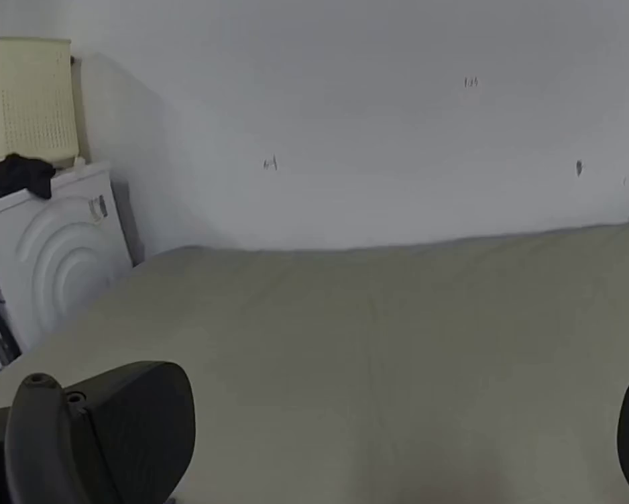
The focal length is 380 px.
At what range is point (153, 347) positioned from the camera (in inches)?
29.79

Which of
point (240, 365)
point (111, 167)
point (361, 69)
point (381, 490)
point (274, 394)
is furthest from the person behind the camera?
point (111, 167)

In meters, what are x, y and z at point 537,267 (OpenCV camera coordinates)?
(0.515, 0.050, 0.786)

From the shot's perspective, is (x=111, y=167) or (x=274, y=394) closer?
(x=274, y=394)

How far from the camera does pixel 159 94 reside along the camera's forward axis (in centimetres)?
121.7

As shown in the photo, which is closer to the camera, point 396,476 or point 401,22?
point 396,476

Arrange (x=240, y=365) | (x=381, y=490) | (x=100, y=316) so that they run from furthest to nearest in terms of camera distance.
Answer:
(x=100, y=316), (x=240, y=365), (x=381, y=490)

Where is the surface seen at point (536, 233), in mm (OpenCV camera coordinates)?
(678, -43, 1034)

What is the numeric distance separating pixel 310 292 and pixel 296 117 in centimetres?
54.9

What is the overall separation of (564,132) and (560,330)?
686 millimetres

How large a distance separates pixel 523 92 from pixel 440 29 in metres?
0.307

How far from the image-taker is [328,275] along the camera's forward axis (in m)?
0.970

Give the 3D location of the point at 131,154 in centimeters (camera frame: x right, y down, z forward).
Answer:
(-71.3, -33.7, 133.6)

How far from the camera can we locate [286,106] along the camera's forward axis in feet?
3.655

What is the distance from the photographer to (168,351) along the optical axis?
738 mm

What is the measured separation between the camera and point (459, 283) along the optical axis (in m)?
0.805

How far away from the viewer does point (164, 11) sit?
1101 millimetres

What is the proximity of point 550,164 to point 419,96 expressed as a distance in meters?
0.456

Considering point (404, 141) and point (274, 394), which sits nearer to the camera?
point (274, 394)

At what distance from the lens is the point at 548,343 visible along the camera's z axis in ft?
1.790

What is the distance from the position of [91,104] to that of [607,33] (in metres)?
1.864

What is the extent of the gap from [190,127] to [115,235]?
1.531ft

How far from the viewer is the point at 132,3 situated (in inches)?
44.12
